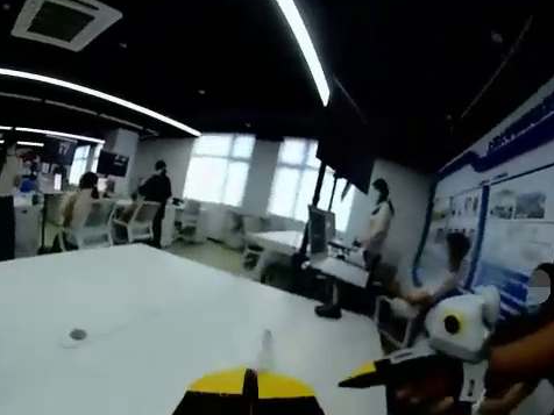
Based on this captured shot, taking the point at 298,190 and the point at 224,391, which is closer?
the point at 224,391

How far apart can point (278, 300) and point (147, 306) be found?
0.44 meters

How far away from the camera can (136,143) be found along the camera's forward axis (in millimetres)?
5569

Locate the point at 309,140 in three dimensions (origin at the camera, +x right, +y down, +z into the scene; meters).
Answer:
(0.640, -1.342, 4.726)

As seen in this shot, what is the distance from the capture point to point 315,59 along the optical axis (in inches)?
77.54

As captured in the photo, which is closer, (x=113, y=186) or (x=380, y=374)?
(x=380, y=374)

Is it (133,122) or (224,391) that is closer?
(224,391)

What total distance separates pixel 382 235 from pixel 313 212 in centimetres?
176.4

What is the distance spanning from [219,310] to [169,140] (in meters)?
5.78

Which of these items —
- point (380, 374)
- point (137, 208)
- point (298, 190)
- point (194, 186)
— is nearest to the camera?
point (380, 374)

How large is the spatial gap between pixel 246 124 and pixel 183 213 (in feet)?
6.95

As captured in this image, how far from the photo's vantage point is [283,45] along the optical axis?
233.5cm

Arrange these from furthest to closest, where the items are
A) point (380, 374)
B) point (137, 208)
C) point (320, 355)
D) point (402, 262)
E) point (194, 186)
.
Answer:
1. point (194, 186)
2. point (402, 262)
3. point (137, 208)
4. point (320, 355)
5. point (380, 374)

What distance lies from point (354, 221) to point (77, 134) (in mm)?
6924

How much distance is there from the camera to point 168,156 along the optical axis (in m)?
5.42

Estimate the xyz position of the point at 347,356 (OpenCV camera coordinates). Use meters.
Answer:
(0.184, 0.354, 0.507)

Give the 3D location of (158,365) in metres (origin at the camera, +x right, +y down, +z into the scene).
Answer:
(-0.207, 0.272, 0.330)

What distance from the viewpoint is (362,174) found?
3.966 ft

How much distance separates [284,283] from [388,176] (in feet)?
9.71

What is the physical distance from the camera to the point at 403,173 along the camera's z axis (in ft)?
13.38

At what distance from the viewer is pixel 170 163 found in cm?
537.8

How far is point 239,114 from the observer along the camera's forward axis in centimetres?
422.7

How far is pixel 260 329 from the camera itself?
0.56m
